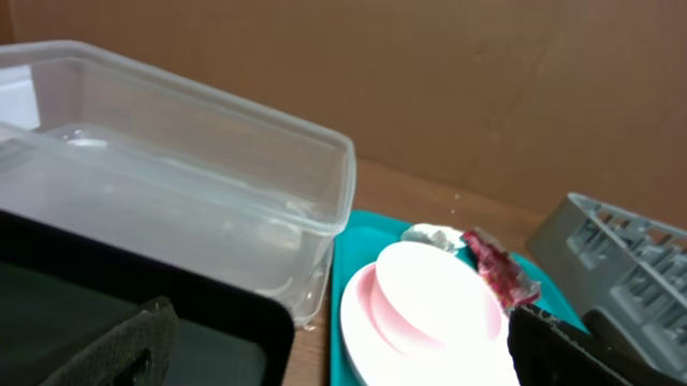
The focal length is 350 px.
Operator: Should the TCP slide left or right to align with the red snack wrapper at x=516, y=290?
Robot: right
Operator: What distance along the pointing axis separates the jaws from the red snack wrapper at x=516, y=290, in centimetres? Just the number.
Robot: 22.7
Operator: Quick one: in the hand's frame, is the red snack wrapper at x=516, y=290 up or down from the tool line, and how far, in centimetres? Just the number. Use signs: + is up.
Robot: -19.1
